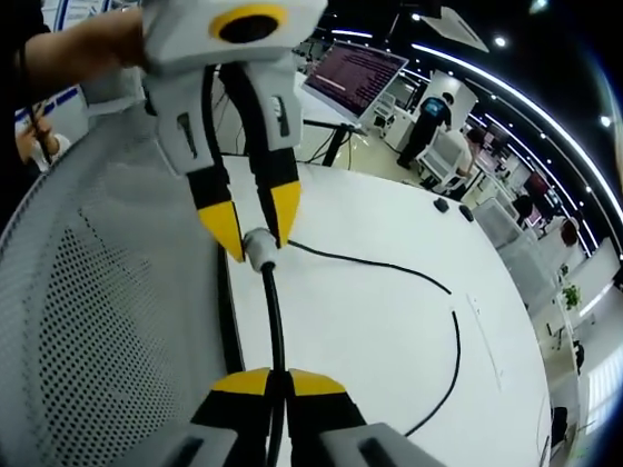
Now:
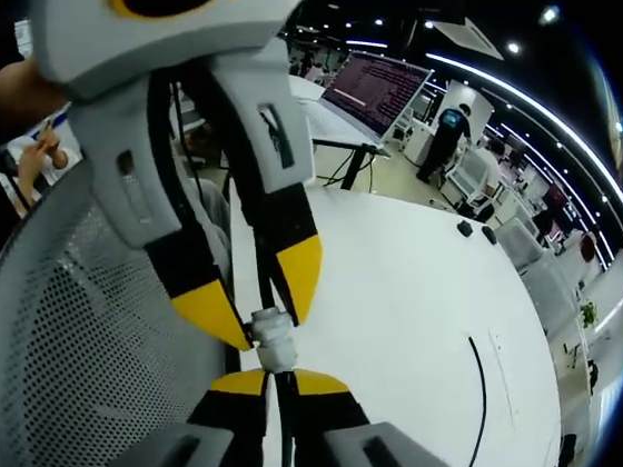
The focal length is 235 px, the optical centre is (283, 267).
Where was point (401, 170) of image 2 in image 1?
[381, 156]
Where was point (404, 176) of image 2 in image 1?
[384, 161]
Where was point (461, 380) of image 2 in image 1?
[442, 338]
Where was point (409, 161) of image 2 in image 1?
[390, 148]
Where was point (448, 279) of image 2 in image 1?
[425, 248]
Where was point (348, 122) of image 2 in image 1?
[328, 105]
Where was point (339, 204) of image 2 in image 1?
[321, 181]
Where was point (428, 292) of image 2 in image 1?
[406, 257]
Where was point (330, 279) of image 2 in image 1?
[314, 241]
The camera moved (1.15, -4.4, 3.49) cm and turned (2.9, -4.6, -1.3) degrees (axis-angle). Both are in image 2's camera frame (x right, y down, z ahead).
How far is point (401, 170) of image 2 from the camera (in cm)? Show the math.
In image 1: (381, 156)
Lens distortion: too large to triangulate
Estimated depth ≈ 289.5 cm
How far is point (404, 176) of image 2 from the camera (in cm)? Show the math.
In image 1: (384, 161)
Lens distortion: too large to triangulate
Estimated depth ≈ 277.9 cm
